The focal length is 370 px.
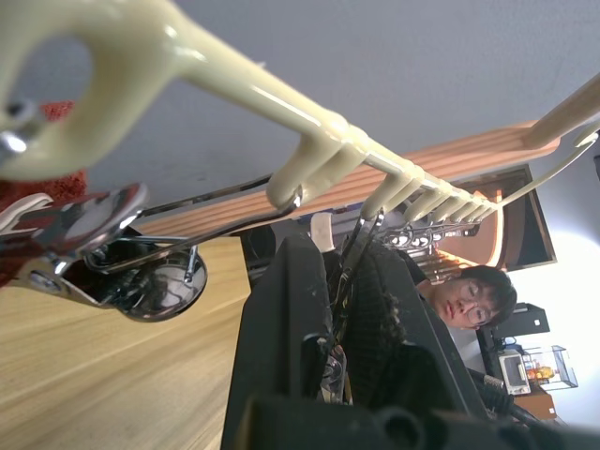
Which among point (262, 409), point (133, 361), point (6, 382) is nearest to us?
point (262, 409)

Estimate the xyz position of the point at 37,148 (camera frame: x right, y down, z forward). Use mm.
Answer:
(-40, -12, 56)

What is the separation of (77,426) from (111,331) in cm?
8.1

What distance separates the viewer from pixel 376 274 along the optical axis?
75 mm

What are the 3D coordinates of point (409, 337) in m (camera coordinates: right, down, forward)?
(0.019, 0.019, 0.062)

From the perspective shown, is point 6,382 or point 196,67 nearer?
point 196,67

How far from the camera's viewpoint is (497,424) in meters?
0.047

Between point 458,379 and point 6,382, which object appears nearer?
point 458,379

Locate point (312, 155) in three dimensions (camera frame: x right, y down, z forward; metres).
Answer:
(0.003, -0.014, 0.072)

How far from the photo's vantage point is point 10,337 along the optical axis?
26.4cm

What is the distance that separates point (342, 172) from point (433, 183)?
0.041 metres

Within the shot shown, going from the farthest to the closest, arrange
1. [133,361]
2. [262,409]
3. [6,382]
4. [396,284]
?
1. [133,361]
2. [6,382]
3. [396,284]
4. [262,409]

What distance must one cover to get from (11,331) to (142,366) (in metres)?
0.121

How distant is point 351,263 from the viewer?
8.5cm

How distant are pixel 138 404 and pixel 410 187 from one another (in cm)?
34.7

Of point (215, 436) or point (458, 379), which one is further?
point (215, 436)

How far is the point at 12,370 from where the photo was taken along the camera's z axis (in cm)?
25.8

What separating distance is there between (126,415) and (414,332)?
1.132 ft

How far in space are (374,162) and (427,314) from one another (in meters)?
0.034

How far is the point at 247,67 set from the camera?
0.060 m

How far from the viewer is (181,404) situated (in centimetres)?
38.1

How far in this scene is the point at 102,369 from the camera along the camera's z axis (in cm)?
31.6

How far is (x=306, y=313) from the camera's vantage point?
6.5 cm
